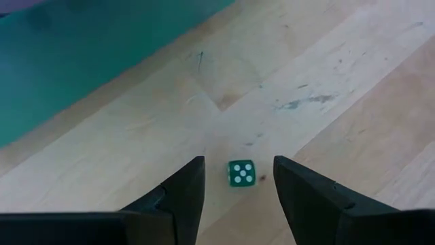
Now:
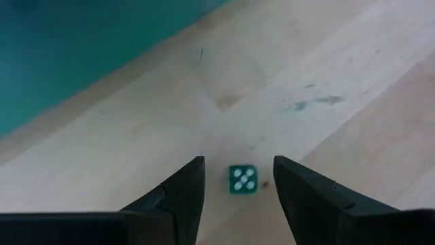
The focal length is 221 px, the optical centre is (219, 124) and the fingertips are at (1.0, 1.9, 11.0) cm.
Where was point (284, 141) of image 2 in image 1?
[279, 138]
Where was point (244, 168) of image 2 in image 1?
[243, 164]
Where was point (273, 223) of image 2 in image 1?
[270, 214]
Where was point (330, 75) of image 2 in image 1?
[321, 76]
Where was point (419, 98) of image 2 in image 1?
[401, 96]
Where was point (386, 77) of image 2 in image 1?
[372, 77]
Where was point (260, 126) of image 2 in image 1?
[257, 124]
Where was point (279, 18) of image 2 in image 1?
[273, 22]
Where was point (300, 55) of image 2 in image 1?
[293, 57]
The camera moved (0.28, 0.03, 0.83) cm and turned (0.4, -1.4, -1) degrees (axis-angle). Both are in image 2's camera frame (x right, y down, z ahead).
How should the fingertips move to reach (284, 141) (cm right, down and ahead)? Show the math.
In image 1: (279, 138)
Lens distortion: small
With the camera's turn undone = (279, 138) rotated by (-0.4, 1.4, 1) degrees = (285, 141)
Shift in x = 285 - 284 = 1 px, too small to triangulate
Depth by eye ~ 12.1 cm
Right of the camera = (x - centre x) * depth / focal length = (284 - 219) * 12.1 / 221 = 3.6 cm
Down from the camera = (y - centre y) * depth / focal length = (141 - 124) * 12.1 / 221 = 0.9 cm
Offset = (right, down, depth) - fingertips = (3.6, 0.9, 12.1) - (1.0, 1.9, 11.0) = (2.6, -1.0, 1.1) cm
Between the fingers? maybe
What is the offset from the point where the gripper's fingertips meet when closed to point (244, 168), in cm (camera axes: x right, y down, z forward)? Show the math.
In image 1: (243, 164)
Lens distortion: small
With the camera's turn undone = (243, 164) rotated by (-0.4, 1.4, 1) degrees = (248, 166)
Shift in x = 248 - 244 = 4 px, too small to triangulate
Depth by eye ~ 11.7 cm
Right of the camera = (x - centre x) * depth / focal length = (244 - 219) * 11.7 / 221 = 1.3 cm
Down from the camera = (y - centre y) * depth / focal length = (168 - 124) * 11.7 / 221 = 2.3 cm
Offset = (right, down, depth) - fingertips = (1.3, 2.3, 11.7) - (1.0, 1.9, 11.0) = (0.3, 0.4, 0.7) cm
Between the fingers? maybe
